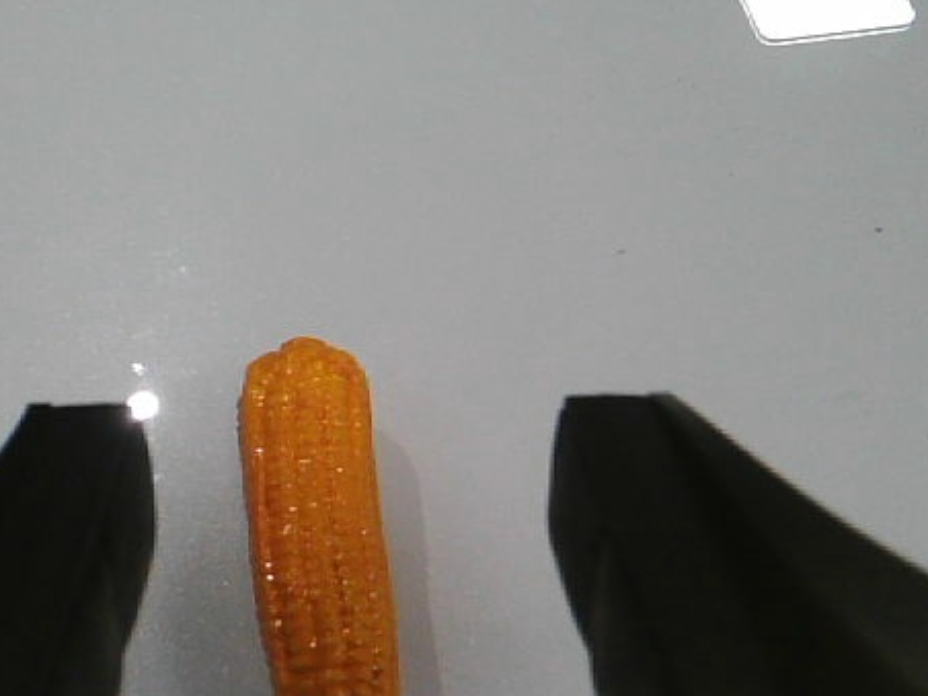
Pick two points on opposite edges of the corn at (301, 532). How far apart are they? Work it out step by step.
Actual size: about 4.1 cm
Edge pixels: (249, 539), (382, 523)
Size in pixels = sqrt((382 - 249)^2 + (539 - 523)^2) = 134 px
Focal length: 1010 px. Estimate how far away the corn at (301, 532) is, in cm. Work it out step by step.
Depth = focal length * actual size / size in pixels = 1010 * 4.1 / 134 = 30.9 cm
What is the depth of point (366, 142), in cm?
45.9
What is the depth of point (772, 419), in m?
0.36
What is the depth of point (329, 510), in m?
0.31
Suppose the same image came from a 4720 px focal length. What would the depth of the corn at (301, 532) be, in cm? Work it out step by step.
Depth = focal length * actual size / size in pixels = 4720 * 4.1 / 134 = 144.4 cm
